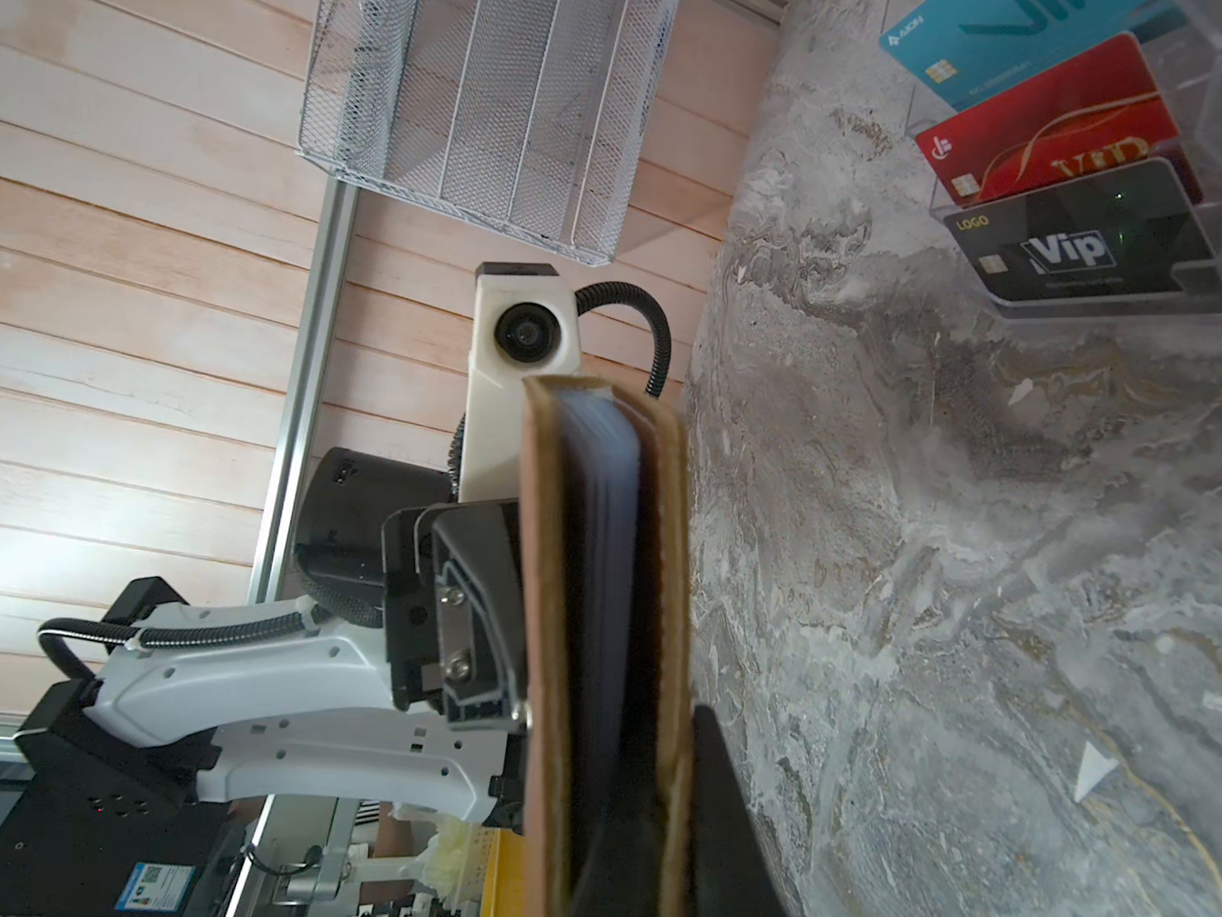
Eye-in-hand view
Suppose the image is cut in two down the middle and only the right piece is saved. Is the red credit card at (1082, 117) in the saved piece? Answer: Yes
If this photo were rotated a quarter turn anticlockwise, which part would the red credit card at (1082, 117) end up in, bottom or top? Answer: Top
